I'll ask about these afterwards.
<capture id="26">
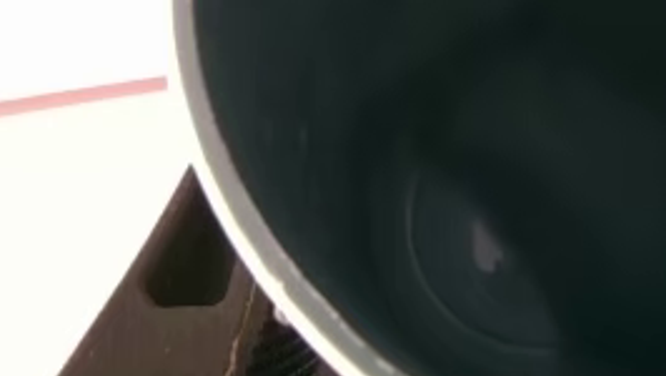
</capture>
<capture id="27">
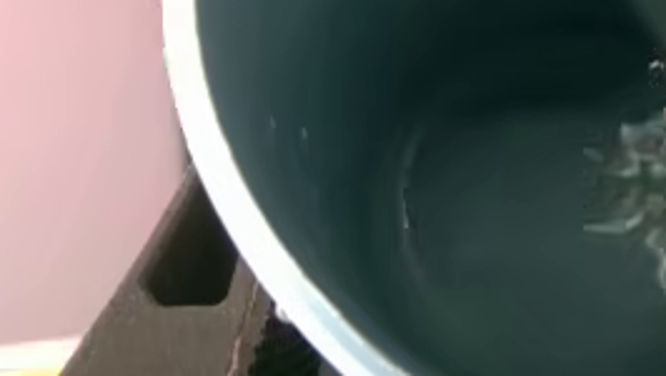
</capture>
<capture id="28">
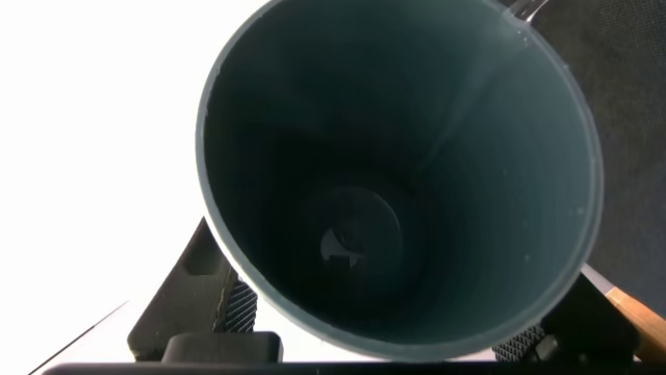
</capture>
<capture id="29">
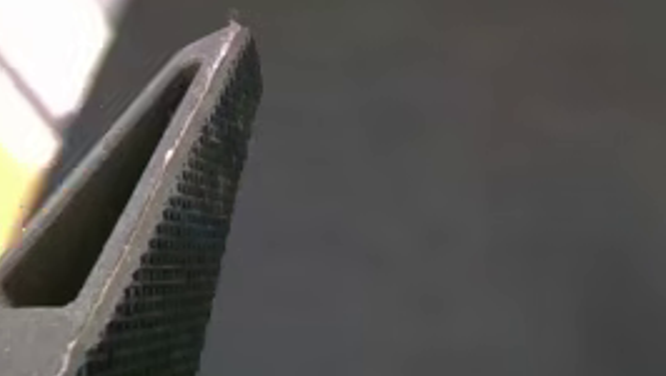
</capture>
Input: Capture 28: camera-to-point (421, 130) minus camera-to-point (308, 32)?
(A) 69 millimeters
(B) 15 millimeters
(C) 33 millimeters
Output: (C) 33 millimeters
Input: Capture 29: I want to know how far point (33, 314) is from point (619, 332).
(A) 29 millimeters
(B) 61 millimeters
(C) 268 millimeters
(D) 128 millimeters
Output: (C) 268 millimeters
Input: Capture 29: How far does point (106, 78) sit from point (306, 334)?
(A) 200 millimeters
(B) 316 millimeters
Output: (A) 200 millimeters
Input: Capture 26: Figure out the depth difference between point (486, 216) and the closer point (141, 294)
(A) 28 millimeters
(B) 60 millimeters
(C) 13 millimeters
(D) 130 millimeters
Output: (B) 60 millimeters
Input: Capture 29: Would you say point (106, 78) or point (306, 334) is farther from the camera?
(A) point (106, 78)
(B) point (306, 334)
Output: (A) point (106, 78)
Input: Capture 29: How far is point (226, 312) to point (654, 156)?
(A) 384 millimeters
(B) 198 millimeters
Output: (B) 198 millimeters
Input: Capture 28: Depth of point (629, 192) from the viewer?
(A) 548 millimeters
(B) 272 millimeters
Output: (B) 272 millimeters
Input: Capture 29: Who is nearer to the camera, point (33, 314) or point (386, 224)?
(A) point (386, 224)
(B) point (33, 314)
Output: (B) point (33, 314)
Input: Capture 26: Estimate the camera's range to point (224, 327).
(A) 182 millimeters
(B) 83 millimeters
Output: (B) 83 millimeters
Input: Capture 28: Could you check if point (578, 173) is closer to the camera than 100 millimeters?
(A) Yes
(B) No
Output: (A) Yes
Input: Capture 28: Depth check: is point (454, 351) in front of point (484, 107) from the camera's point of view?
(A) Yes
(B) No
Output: (A) Yes
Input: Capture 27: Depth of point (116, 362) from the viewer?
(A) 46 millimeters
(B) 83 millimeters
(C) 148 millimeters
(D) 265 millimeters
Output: (B) 83 millimeters
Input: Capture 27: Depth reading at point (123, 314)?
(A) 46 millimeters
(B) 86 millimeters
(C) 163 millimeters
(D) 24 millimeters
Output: (B) 86 millimeters
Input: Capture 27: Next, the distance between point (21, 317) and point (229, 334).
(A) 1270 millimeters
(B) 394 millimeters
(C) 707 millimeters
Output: (B) 394 millimeters
